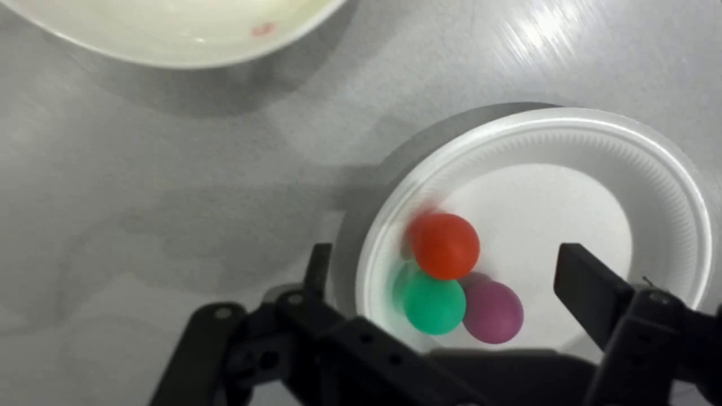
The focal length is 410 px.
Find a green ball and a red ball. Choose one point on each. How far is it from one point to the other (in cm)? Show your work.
Green ball: at (434, 304), depth ≈ 24.7 cm
Red ball: at (447, 246), depth ≈ 22.8 cm
Difference in the image plane ≈ 3.6 cm
Depth difference = 24.7 - 22.8 = 1.9 cm
Total distance = sqrt(difference in the image plane^2 + depth difference^2) = sqrt(3.6^2 + 1.9^2) = 4.1 cm
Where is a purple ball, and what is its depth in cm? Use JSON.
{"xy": [493, 312], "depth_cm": 25.1}
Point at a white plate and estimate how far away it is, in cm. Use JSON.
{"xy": [541, 214], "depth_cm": 26.6}
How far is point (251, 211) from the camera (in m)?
0.257
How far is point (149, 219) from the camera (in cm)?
25.5
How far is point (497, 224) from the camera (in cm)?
26.8
